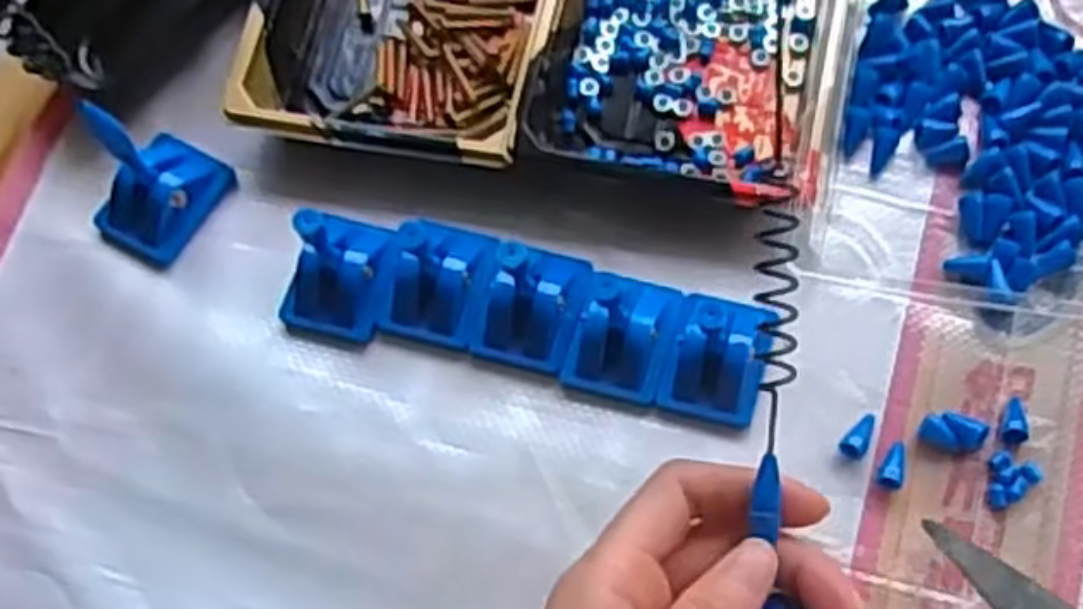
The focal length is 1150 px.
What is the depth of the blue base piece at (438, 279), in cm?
40.4
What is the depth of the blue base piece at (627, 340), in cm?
39.6
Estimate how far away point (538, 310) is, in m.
0.388
